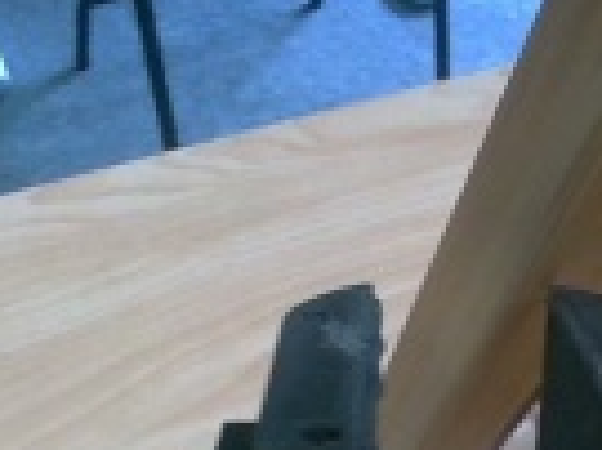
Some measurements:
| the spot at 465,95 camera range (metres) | 0.48 |
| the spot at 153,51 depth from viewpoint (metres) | 1.22 |
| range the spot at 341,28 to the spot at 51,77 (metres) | 0.48 |
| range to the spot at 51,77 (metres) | 1.59 |
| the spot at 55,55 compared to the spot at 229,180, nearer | spot at 229,180 |
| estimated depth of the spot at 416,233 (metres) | 0.41 |
